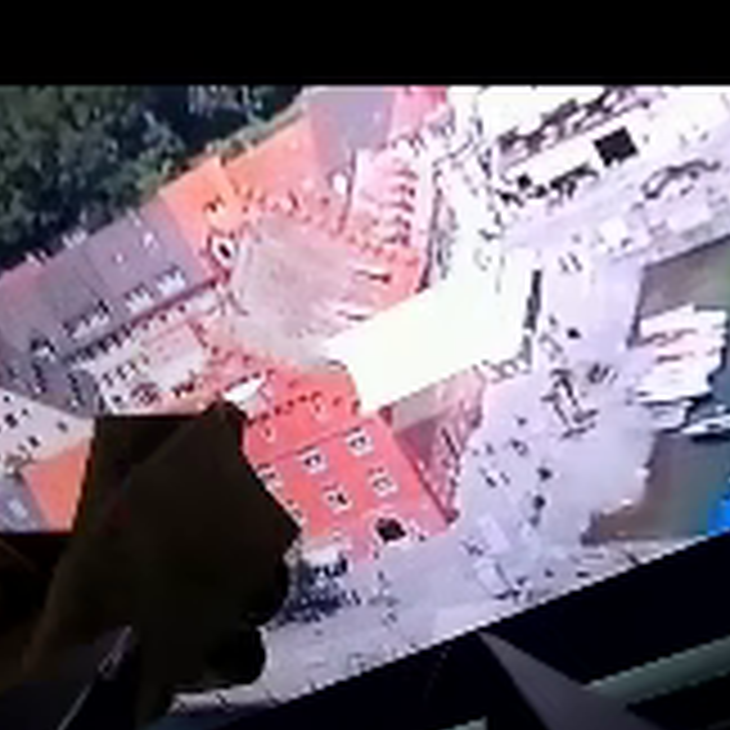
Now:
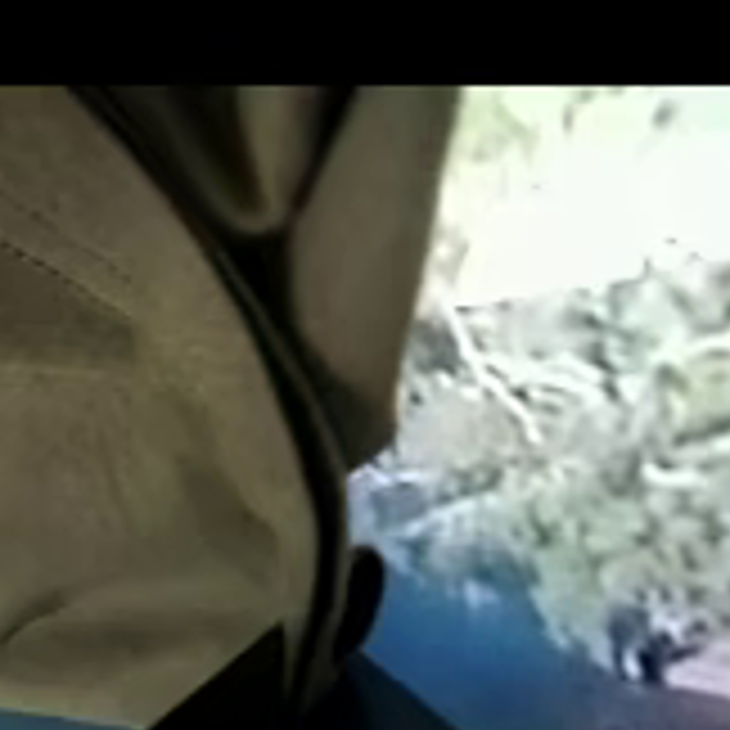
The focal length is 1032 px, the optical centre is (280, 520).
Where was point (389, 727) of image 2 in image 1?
on the gripper
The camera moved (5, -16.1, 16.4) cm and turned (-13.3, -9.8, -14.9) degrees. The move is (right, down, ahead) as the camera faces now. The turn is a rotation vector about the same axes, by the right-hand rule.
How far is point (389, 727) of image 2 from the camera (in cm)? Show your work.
Same point in image 1: it moves with the camera, so can't triangulate
Depth ≈ 12.6 cm
